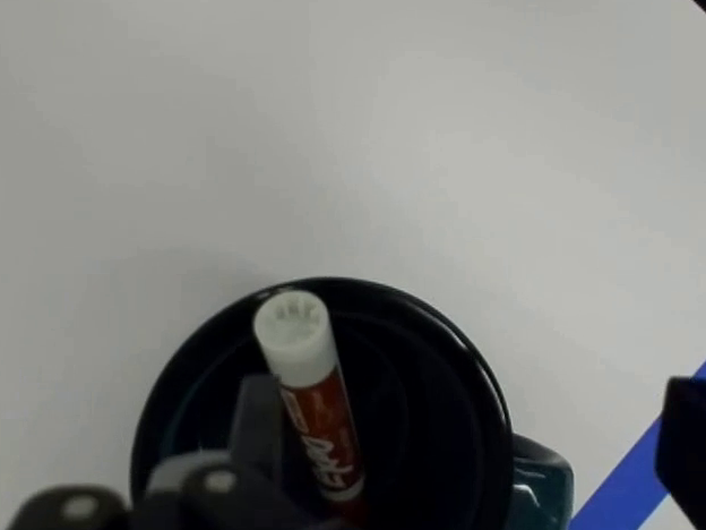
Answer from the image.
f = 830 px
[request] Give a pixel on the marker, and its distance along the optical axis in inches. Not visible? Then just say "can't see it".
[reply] column 319, row 422, 8.3 inches
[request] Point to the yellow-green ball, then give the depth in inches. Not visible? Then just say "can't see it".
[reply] can't see it
